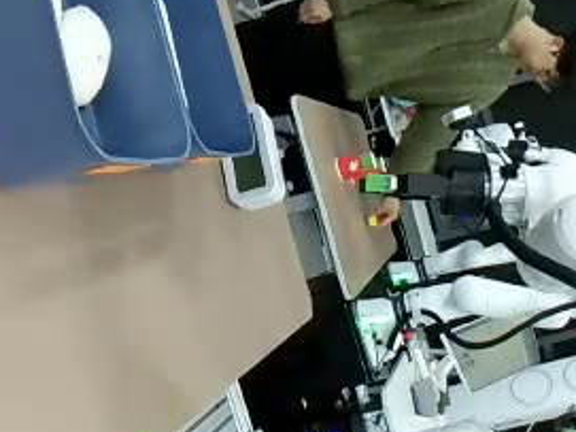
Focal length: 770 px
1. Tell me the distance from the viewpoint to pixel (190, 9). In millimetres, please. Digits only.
882
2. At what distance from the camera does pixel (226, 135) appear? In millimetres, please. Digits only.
878
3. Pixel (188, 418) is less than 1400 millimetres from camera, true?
Yep.
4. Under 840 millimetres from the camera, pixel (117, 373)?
Yep.
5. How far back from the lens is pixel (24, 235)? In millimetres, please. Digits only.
562
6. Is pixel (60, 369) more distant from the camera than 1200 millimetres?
Nope.
